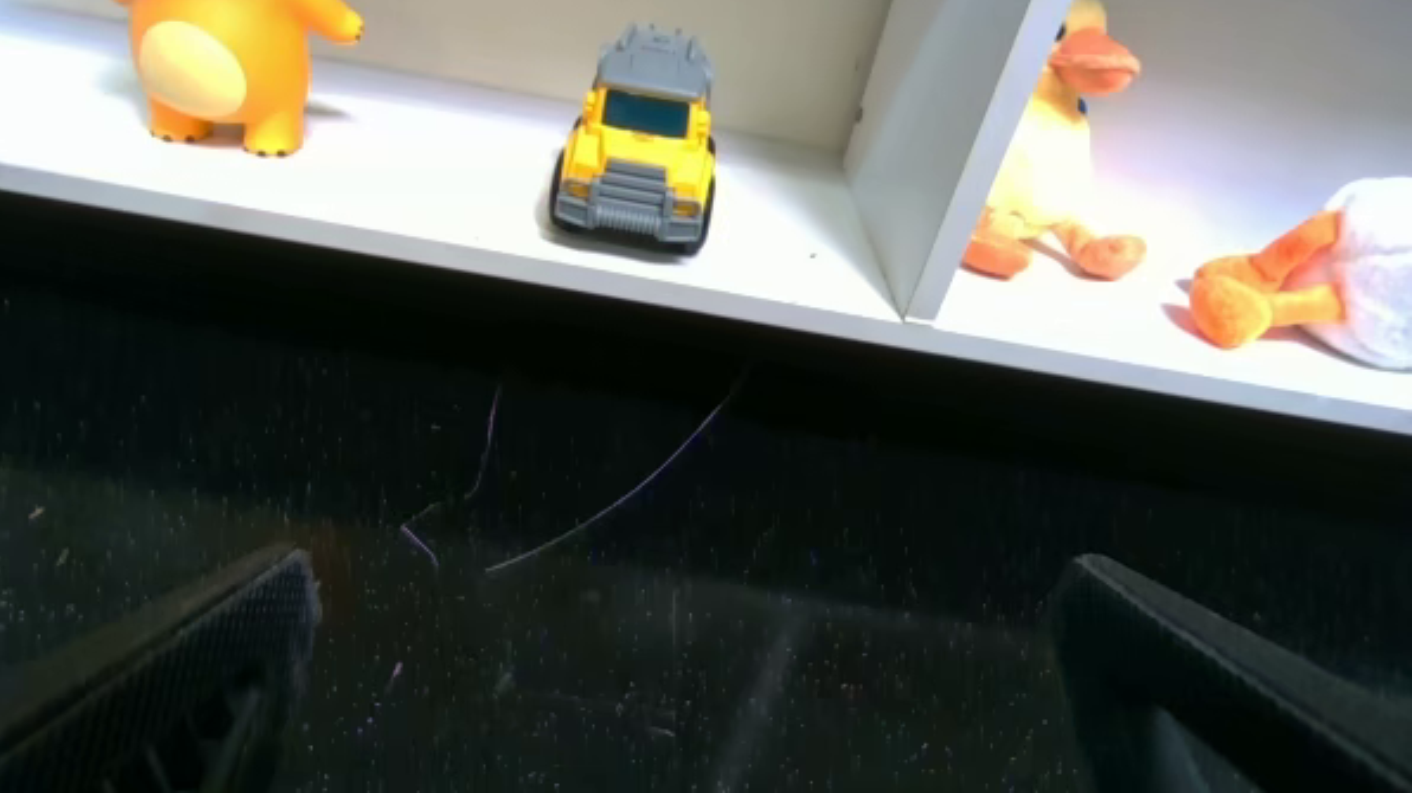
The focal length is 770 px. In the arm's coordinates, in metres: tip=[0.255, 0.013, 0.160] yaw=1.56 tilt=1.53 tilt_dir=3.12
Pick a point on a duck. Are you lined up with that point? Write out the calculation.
Duck: pixel (1045, 178)
Spot straight below the gripper: below the image
Error right in the image ≈ 0.163 m
Error up in the image ≈ 0.282 m
Image right, in the arm's axes = (cos(yaw), sin(yaw)) = (cos(1.56), sin(1.56)) = (0.011, 1.000)
Image up, in the arm's axes = (-sin(yaw), cos(yaw)) = (-1.000, 0.011)
Move = error right × image right + error up × image up = 0.163 × (0.011, 1.000) + 0.282 × (-1.000, 0.011) = (-0.280, 0.166) m
Target = tip + move = (0.255, 0.013) + (-0.280, 0.166) = (-0.025, 0.179) m
Distance to move = √((-0.280)² + 0.166²) = 0.326 m
Lined up (within 0.02 m)? 0.326 ≥ 0.02, so no
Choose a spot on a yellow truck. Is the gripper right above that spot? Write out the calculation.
Yellow truck: pixel (636, 173)
Spot straight below the gripper: below the image
Error right in the image ≈ -0.015 m
Error up in the image ≈ 0.215 m
Image right, in the arm's axes = (cos(yaw), sin(yaw)) = (cos(1.56), sin(1.56)) = (0.011, 1.000)
Image up, in the arm's axes = (-sin(yaw), cos(yaw)) = (-1.000, 0.011)
Move = error right × image right + error up × image up = -0.015 × (0.011, 1.000) + 0.215 × (-1.000, 0.011) = (-0.215, -0.013) m
Target = tip + move = (0.255, 0.013) + (-0.215, -0.013) = (0.040, 0.000) m
Distance to move = √((-0.215)² + (-0.013)²) = 0.215 m
Lined up (within 0.02 m)? 0.215 ≥ 0.02, so no
